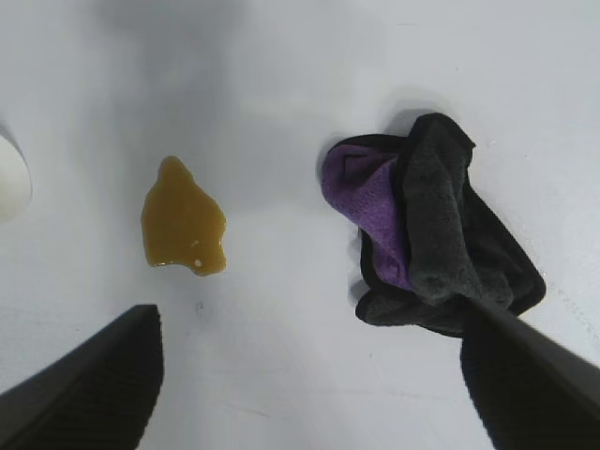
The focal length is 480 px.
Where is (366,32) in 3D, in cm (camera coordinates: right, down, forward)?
(3.6, -10.4, 27.6)

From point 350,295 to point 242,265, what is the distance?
7.1 centimetres

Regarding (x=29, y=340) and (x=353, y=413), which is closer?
(x=353, y=413)

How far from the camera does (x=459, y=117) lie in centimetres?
26.8

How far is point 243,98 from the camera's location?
0.296 metres

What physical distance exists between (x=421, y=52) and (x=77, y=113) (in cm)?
22.5

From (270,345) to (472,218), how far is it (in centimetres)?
14.7

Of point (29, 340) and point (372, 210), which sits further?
point (29, 340)

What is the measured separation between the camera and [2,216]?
348 millimetres

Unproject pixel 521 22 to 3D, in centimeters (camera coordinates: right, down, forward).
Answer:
(11.6, -10.2, 25.8)

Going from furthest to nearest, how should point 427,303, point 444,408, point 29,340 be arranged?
point 29,340
point 444,408
point 427,303

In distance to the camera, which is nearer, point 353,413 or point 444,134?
point 444,134

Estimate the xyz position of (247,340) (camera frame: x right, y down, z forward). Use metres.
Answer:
(-0.036, 0.082, 0.313)

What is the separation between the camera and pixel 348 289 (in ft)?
0.964

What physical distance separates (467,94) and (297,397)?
0.692ft

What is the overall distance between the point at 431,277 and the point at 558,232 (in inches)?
3.63

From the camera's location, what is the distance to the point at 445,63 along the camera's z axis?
0.268 meters

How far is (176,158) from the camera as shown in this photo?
1.018 feet

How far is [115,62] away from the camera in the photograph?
0.314 m

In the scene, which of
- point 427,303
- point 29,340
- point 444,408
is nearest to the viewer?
point 427,303

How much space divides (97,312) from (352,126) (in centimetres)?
22.0

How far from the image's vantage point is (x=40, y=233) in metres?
0.343

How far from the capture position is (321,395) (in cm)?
30.5
